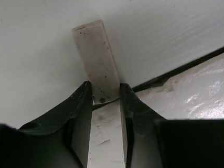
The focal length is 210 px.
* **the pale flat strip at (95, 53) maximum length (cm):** 5.5
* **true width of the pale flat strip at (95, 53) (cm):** 2.1
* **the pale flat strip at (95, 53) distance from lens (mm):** 134
